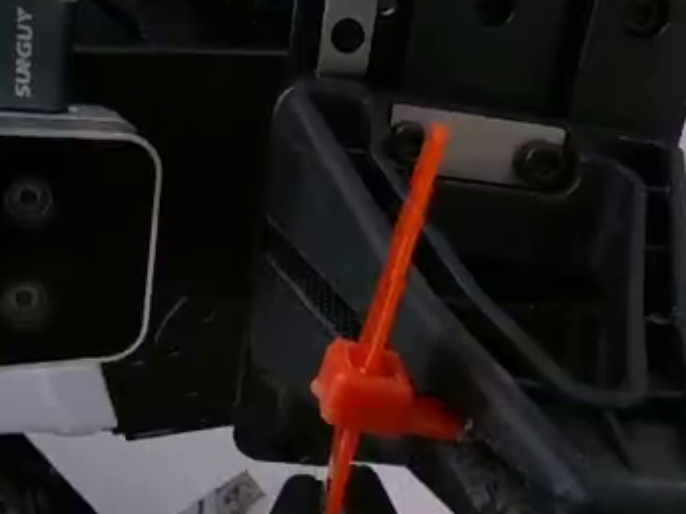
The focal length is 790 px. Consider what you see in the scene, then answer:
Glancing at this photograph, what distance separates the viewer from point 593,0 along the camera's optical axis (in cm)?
12.6

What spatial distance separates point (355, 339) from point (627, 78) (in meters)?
0.065

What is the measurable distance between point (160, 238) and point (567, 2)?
0.282 feet

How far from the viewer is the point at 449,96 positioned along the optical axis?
0.444ft

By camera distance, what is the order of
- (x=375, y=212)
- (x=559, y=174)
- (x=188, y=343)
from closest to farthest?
(x=375, y=212)
(x=559, y=174)
(x=188, y=343)

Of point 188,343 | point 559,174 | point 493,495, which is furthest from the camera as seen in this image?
point 188,343

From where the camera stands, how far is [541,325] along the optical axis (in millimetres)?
123

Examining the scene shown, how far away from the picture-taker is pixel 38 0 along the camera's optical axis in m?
0.120

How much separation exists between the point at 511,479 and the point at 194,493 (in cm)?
84.1

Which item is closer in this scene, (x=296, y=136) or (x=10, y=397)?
(x=296, y=136)

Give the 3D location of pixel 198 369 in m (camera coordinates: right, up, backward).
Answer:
(-0.041, -0.031, -0.220)

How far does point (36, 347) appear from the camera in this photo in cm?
13.2

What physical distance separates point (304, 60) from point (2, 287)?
64 millimetres

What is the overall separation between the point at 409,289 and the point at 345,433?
0.019 m

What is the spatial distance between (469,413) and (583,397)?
11 mm

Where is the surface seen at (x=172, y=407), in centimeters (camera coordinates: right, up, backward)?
(-4.9, -4.3, -22.8)

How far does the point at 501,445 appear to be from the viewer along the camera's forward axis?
0.249 ft

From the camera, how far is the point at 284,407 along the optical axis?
14.5 centimetres

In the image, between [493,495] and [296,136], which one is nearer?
[493,495]

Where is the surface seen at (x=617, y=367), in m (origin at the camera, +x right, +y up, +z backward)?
(0.032, -0.013, -0.092)

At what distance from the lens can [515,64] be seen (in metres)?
0.133

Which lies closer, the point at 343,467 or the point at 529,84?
the point at 343,467

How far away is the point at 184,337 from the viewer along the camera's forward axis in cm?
21.6
